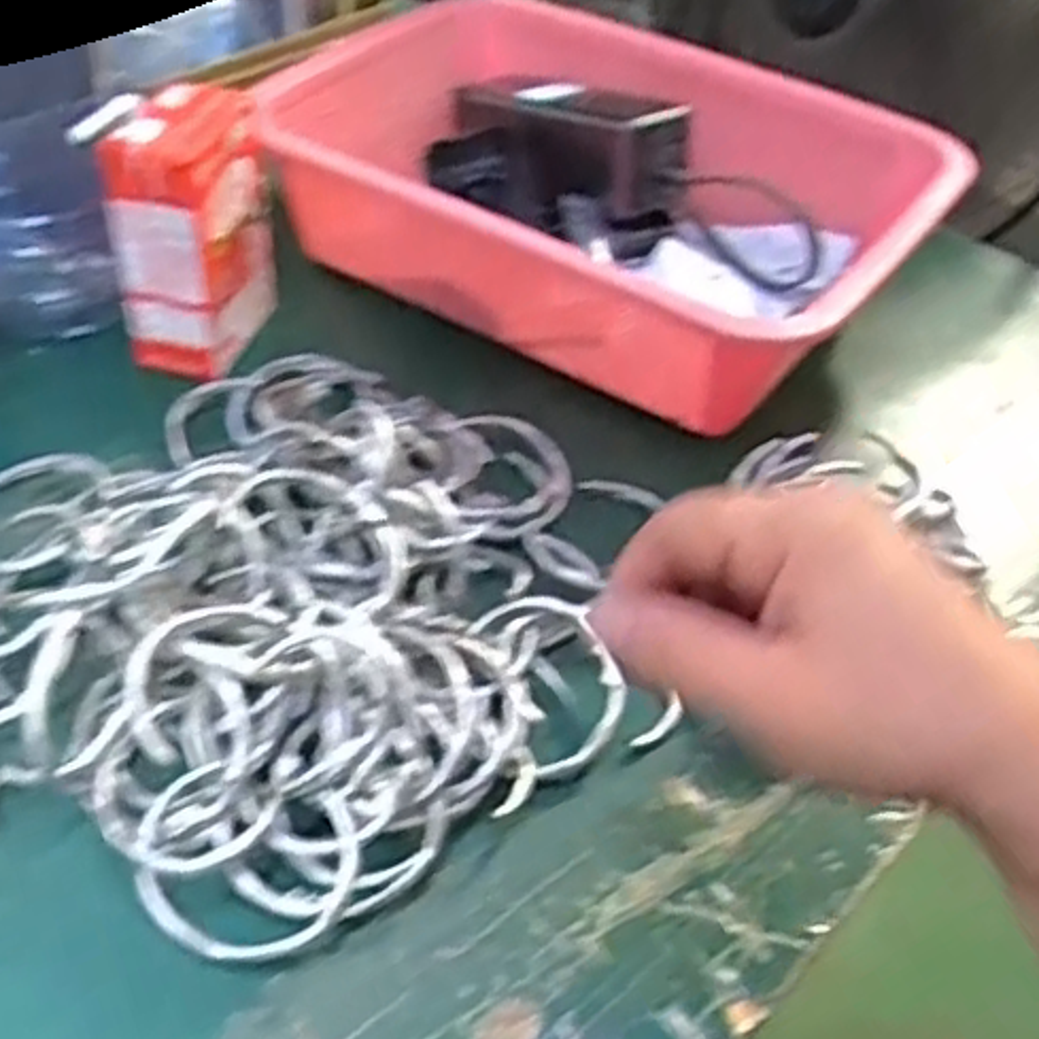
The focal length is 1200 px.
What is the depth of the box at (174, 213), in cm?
52.8
